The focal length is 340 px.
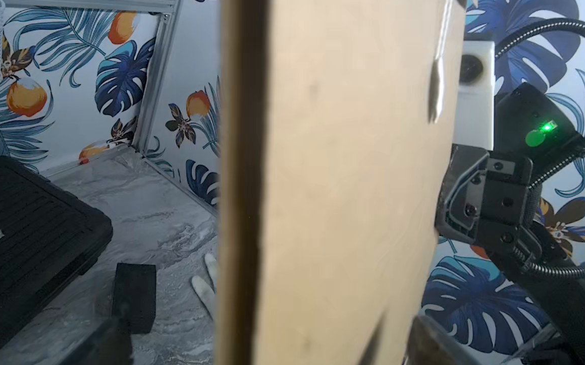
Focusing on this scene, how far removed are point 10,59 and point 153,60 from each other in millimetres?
344

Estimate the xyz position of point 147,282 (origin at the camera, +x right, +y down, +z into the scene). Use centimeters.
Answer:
(-26.3, 16.5, 61.4)

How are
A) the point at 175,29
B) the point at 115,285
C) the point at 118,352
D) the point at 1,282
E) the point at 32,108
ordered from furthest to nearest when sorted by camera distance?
1. the point at 175,29
2. the point at 32,108
3. the point at 115,285
4. the point at 1,282
5. the point at 118,352

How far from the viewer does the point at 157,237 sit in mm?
749

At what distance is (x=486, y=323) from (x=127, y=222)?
0.789 m

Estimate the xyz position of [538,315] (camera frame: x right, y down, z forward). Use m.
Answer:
(0.471, 0.235, 0.718)

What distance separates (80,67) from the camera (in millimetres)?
680

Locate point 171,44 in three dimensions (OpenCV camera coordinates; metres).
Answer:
(-0.318, -0.340, 0.839)

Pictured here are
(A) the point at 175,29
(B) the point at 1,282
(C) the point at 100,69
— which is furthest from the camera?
(A) the point at 175,29

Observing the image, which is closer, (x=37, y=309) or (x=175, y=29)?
(x=37, y=309)

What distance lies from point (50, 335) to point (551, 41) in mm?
894

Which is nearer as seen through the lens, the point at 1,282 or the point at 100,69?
the point at 1,282

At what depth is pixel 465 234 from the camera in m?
0.282

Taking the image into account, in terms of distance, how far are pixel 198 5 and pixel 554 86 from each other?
2.404ft

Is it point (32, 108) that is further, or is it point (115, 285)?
point (32, 108)

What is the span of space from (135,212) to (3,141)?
286 millimetres

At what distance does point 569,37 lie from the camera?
0.538 metres

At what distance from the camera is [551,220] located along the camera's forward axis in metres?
0.636

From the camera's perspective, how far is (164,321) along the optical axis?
2.045ft

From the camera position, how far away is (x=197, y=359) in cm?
60.2

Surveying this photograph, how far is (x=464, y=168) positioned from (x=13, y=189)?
0.708 m

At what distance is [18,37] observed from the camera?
540 mm

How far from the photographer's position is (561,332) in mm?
366
